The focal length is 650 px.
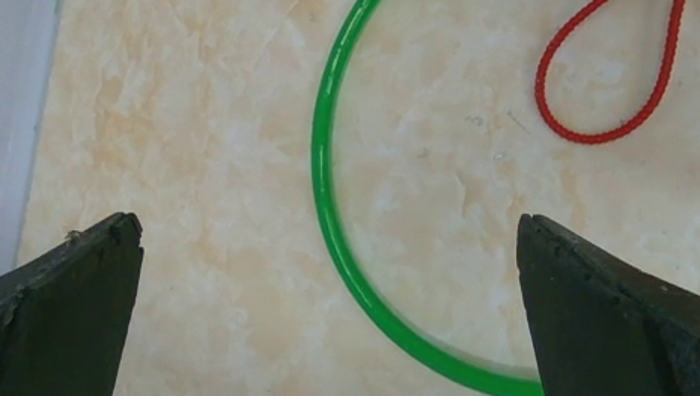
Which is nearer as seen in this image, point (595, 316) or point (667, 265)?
point (595, 316)

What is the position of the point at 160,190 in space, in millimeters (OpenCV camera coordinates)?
(-148, -6, 505)

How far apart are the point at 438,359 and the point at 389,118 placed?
148mm

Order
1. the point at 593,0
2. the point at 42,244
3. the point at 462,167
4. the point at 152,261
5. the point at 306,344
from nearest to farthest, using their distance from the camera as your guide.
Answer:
the point at 593,0
the point at 462,167
the point at 306,344
the point at 152,261
the point at 42,244

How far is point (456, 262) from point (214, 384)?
210mm

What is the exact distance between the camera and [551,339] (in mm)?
130

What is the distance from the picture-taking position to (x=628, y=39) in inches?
13.51

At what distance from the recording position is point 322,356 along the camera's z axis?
43.8cm

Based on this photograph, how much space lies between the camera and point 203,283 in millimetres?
485

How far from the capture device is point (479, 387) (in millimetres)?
377

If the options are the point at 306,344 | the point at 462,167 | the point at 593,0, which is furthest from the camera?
the point at 306,344

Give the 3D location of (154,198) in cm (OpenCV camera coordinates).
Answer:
(-15.4, 0.0, 50.7)

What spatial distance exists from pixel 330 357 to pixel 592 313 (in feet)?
1.116

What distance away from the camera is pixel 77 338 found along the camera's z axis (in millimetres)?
112

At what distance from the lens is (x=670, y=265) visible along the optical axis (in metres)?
0.339

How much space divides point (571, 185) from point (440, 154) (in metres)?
0.078

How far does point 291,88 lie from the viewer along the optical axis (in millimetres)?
444

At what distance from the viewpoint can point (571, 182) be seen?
1.181 feet

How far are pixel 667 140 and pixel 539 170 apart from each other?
66 millimetres

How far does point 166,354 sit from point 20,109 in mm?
270

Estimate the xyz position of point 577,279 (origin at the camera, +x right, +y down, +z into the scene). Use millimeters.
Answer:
(39, 14, 115)

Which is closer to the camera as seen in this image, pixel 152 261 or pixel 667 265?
pixel 667 265

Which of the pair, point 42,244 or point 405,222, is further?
point 42,244
